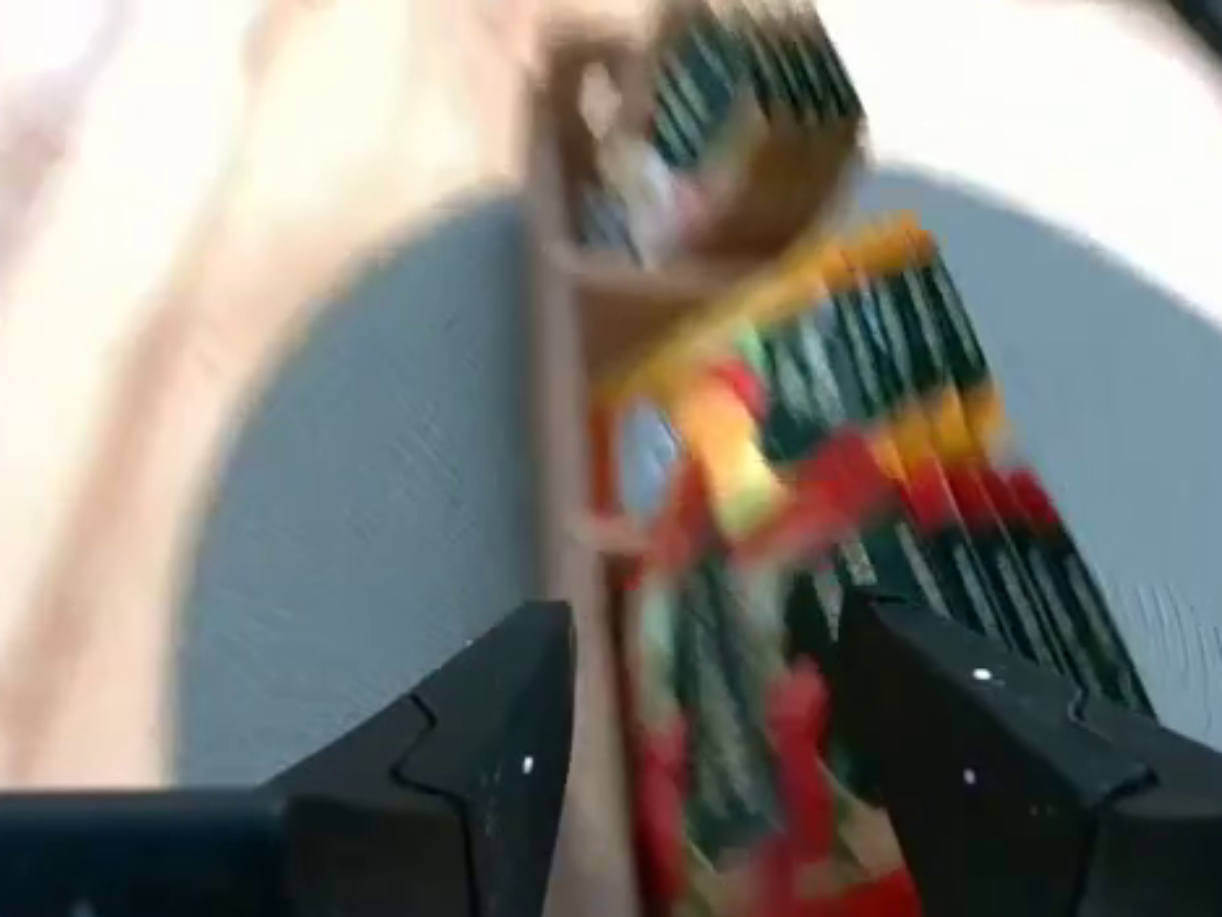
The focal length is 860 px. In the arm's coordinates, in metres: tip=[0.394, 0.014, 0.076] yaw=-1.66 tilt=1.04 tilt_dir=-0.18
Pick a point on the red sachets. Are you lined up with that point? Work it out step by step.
Red sachets: at (748, 628)
Going straight down, the gripper lands at: (674, 727)
Error right in the picture ~ 0.010 m
Error up in the picture ~ 0.012 m
Picture right, in the arm's axes = (cos(yaw), sin(yaw)) = (cos(-1.66), sin(-1.66)) = (-0.089, -0.996)
Picture up, in the arm's axes = (-sin(yaw), cos(yaw)) = (0.996, -0.089)
Move = error right * picture right + error up * picture up = 0.010 * (-0.089, -0.996) + 0.012 * (0.996, -0.089) = (0.011, -0.011) m
New position = tip + move = (0.394, 0.014) + (0.011, -0.011) = (0.405, 0.003) m
Distance to move = sqrt(0.011**2 + (-0.011)**2) = 0.016 m
Lined up (within 0.02 m)? 0.016 < 0.02, so yes
